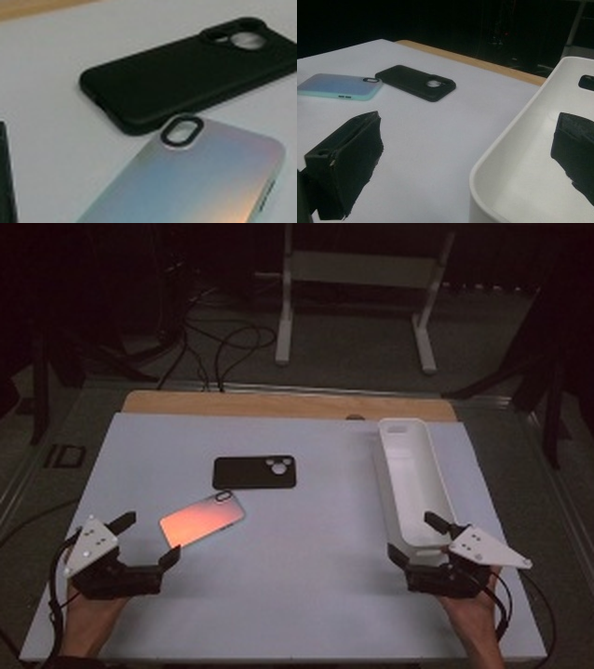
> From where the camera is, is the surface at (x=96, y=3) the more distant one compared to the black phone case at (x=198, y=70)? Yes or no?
Yes
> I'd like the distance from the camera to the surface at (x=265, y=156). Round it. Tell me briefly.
Estimated at 26 centimetres.
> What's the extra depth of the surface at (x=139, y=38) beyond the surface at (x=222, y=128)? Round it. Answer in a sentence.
I'd say 11 centimetres.
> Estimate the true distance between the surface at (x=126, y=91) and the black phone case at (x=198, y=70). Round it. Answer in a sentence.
It's about 6 centimetres.
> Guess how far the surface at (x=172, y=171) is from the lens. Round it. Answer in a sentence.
The camera is 25 centimetres from the surface at (x=172, y=171).
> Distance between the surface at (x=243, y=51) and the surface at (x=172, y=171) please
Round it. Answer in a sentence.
That's roughly 14 centimetres.
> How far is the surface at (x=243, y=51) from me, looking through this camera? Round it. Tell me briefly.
35 centimetres or so.
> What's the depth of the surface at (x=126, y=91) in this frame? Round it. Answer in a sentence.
It's roughly 31 centimetres from the lens.
